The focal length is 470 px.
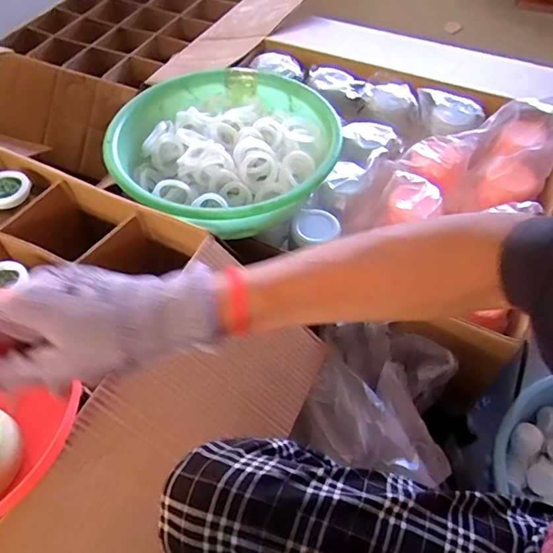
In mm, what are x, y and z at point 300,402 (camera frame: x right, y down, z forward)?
(31, 160, 603)

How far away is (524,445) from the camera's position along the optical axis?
75.7 centimetres

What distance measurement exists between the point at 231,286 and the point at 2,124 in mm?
1220

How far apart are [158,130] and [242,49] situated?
18.14 inches

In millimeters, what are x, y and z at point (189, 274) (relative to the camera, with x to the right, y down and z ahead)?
(-53, -1, 288)

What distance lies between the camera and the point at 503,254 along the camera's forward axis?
11.37 inches

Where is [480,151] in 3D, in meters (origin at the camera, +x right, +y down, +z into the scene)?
(0.373, -0.229, 0.870)

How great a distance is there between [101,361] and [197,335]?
53 mm

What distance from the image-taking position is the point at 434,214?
75.4cm

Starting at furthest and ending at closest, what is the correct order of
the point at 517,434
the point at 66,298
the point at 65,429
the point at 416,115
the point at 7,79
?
the point at 7,79
the point at 416,115
the point at 517,434
the point at 65,429
the point at 66,298

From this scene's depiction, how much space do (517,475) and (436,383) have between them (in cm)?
22.3

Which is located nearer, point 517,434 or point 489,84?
point 517,434

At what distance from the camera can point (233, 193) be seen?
2.584ft

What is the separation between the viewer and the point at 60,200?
638mm

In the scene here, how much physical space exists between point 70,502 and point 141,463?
2.81 inches

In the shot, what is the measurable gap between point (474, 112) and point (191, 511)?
88.2 cm

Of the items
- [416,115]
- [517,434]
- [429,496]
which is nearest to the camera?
[429,496]

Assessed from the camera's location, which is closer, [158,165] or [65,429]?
[65,429]

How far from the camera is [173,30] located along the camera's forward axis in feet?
4.372

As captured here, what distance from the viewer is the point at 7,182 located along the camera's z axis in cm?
62.9

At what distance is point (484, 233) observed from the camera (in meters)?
0.298

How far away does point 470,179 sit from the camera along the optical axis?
0.868m

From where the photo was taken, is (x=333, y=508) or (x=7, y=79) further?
(x=7, y=79)
